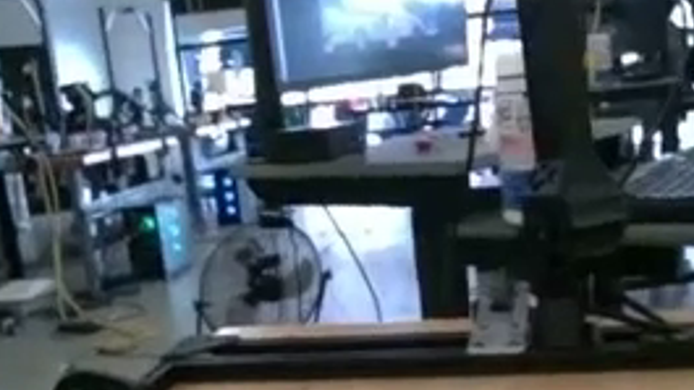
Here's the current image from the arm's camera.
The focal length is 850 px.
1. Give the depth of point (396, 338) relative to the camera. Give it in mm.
Roughly 819 mm.
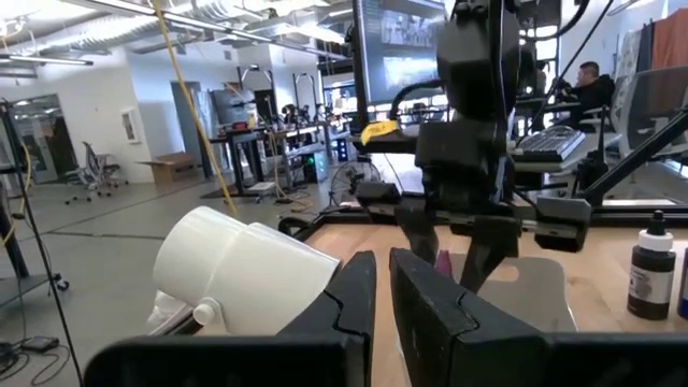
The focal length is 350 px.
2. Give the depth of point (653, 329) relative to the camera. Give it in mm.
Roughly 368 mm.
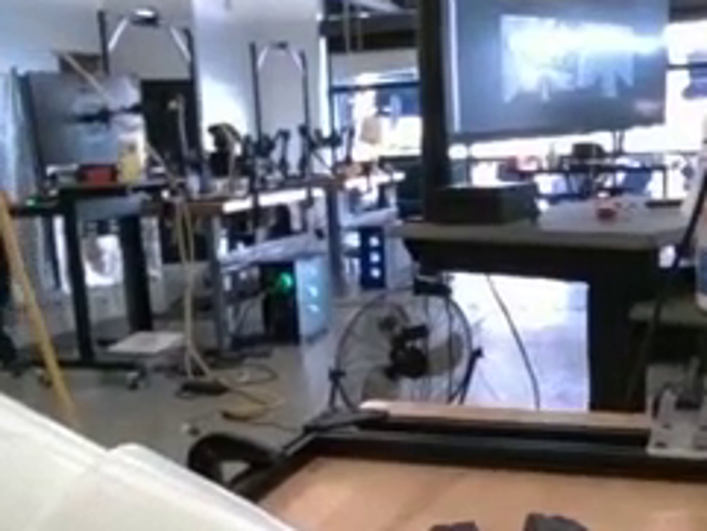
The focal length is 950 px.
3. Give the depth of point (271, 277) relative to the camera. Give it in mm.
Roughly 4962 mm.
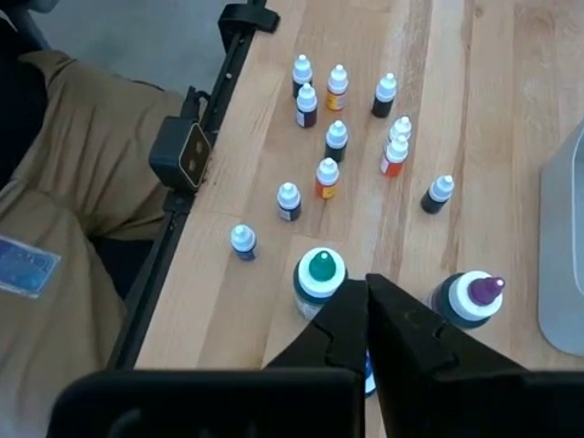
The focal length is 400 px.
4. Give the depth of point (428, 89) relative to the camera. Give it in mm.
Roughly 392 mm.
